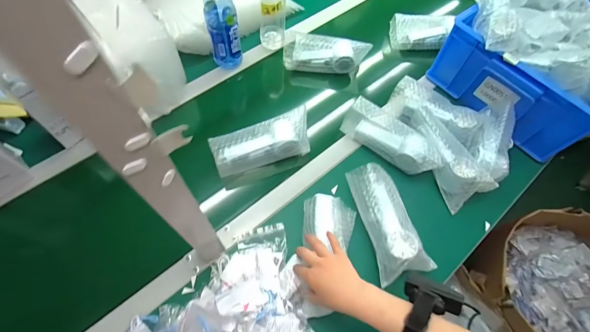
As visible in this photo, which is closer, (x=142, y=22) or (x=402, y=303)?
(x=402, y=303)

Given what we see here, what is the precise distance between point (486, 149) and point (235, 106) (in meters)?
0.641

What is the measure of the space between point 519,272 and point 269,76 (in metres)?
1.072

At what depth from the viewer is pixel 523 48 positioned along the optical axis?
24.13 inches

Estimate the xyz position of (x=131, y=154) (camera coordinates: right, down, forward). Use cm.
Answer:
(-12.4, -0.9, 23.3)

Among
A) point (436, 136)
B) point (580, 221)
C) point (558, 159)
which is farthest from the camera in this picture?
point (558, 159)

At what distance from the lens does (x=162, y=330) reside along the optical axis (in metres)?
0.480

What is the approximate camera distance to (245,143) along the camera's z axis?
60.0 centimetres

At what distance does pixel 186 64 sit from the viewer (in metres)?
0.777

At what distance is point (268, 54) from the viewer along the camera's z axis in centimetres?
81.9

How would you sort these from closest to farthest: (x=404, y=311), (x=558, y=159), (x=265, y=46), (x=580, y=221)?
(x=404, y=311), (x=265, y=46), (x=580, y=221), (x=558, y=159)

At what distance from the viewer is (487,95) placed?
698mm

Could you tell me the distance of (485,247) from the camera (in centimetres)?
94.9

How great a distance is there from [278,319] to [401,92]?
520 millimetres

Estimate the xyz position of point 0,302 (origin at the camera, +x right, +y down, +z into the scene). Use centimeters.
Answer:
(-43.9, 20.3, 45.6)

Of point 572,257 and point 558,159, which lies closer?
point 572,257

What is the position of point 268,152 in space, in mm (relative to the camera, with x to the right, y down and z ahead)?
(-54, -29, 631)

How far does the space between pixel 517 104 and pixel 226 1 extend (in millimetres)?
656

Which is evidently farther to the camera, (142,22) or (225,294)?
(142,22)

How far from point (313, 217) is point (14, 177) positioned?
0.572 meters

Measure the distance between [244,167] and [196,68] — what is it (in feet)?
1.108

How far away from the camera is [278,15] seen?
71.9 centimetres

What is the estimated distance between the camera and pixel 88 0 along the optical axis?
0.645m
